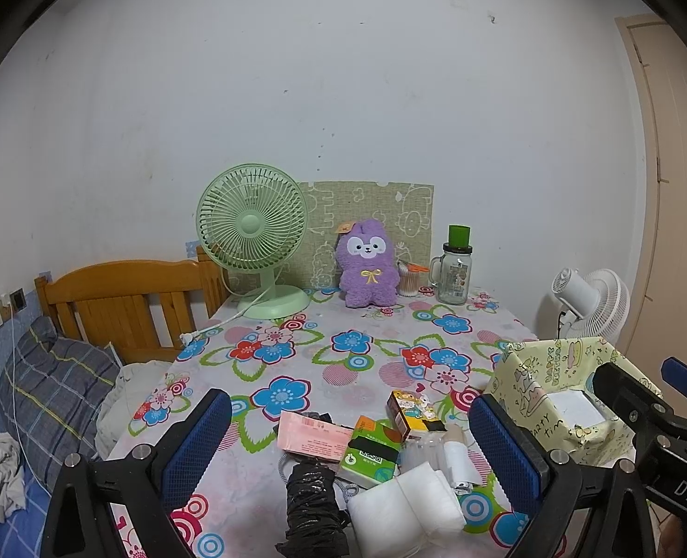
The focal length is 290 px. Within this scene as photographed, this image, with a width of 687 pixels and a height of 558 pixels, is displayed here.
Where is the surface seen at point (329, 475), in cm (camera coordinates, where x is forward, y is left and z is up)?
(22.0, 1.4, -18.0)

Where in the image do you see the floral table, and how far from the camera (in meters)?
(346, 348), 0.487 meters

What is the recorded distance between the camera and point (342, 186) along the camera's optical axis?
711mm

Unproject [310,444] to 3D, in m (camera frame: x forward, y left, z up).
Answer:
(0.242, 0.032, -0.159)

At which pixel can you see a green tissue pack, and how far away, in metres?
(368, 454), 0.234 metres

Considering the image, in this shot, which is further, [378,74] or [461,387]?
[378,74]

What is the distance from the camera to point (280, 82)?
612 millimetres

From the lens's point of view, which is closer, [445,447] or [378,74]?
[445,447]

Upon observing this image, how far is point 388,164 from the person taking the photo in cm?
69.7

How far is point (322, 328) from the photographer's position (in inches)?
22.00

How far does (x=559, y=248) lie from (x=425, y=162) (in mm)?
556

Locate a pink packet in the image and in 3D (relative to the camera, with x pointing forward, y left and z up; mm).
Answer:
[310, 437], at (247, 33, -153)

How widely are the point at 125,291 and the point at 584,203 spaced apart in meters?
1.566

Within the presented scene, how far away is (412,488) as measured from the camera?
184 millimetres

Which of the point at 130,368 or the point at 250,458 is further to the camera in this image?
the point at 130,368

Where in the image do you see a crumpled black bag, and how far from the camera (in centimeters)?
[316, 505], 18.7 centimeters

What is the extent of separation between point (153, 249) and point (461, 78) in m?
1.017

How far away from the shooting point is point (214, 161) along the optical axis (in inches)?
26.24

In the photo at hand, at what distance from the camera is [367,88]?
62.8 centimetres

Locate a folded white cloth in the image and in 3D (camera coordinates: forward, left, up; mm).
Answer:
(405, 510), at (168, -49, -181)

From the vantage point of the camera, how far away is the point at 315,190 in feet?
2.338

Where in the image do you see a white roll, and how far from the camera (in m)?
(457, 459), 0.232 m

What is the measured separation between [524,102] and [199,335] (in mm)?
1083
